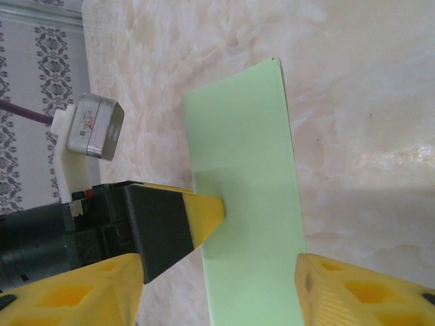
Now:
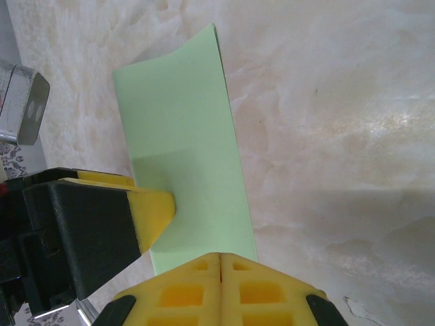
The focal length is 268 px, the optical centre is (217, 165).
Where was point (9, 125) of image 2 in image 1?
moved
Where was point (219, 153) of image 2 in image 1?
[276, 166]
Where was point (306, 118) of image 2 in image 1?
[360, 137]
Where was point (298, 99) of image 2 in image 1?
[354, 122]
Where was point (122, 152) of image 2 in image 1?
[180, 165]
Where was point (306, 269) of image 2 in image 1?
hidden
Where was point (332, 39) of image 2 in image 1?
[386, 74]
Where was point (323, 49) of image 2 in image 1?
[377, 82]
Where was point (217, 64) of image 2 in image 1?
[280, 91]
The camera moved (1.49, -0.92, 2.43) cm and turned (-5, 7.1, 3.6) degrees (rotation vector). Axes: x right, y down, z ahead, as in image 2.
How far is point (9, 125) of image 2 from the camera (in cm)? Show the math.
In image 1: it moved, so can't triangulate
Depth ≈ 14.2 cm
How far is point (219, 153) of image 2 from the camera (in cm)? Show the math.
In image 1: (276, 166)
Lens distortion: small
Corrected for the turn = (276, 166) rotated by (5, -7.1, -3.6) degrees = (241, 140)
Parallax in x = 241 - 219 = 22 px
Pixels from centre = 241 - 217 = 24 px
Depth = (focal length × move right - pixels from centre × move ahead) / parallax = (268 × 1.49 - 24 × 2.43) / 22 = (399.32 - 58.32) / 22 = 341 / 22 = 15.5 cm
